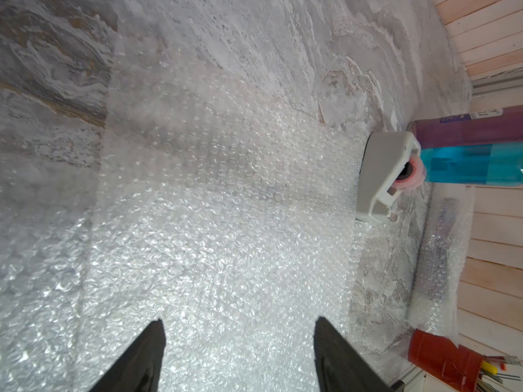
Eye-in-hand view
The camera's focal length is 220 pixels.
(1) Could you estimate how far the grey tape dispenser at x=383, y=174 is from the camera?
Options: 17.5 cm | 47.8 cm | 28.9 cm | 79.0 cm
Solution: 28.9 cm
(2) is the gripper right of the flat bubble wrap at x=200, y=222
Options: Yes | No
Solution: Yes
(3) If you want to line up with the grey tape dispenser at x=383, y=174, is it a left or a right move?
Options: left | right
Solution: right
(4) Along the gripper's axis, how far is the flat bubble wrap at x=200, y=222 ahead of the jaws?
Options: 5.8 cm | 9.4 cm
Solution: 9.4 cm
